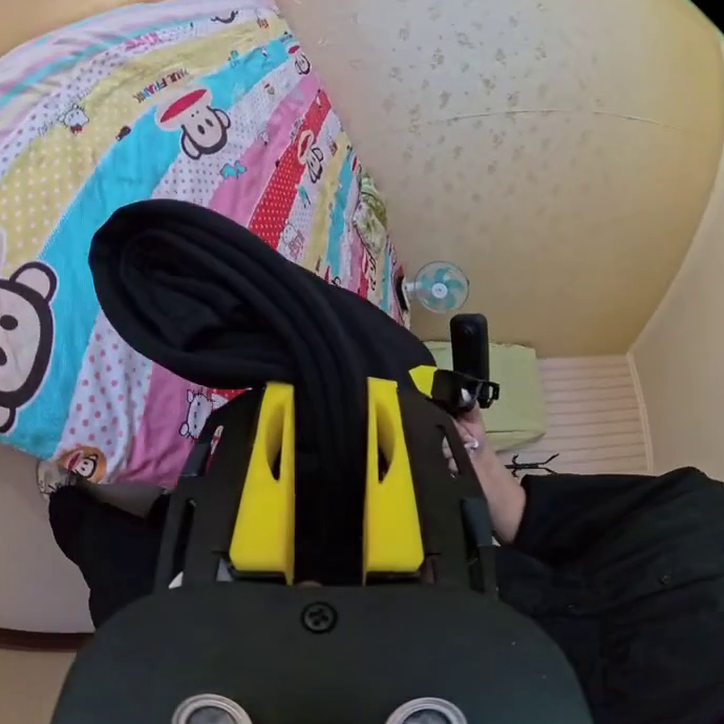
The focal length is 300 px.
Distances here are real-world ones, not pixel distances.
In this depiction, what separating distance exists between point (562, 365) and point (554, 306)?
93.8 cm

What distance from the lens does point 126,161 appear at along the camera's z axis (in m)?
0.341

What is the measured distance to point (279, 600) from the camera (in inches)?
1.72

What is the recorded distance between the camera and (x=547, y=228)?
169.1 centimetres

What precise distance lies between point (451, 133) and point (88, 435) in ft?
6.108

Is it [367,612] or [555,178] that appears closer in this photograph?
[367,612]

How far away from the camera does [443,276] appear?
6.385 feet

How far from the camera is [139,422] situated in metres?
0.366

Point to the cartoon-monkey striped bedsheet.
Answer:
[34,218]

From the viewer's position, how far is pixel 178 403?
1.459ft

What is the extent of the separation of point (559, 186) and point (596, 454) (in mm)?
2513

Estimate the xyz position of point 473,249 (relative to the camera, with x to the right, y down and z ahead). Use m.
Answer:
(0.798, -0.802, 1.970)

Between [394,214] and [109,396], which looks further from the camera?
[394,214]

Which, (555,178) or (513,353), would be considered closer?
(555,178)

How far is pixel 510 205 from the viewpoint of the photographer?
1615mm

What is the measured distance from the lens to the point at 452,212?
1739 millimetres

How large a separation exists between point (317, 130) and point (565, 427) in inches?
127.00

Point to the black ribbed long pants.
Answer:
[234, 303]

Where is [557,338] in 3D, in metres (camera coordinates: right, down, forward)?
(1.984, -0.270, 2.670)
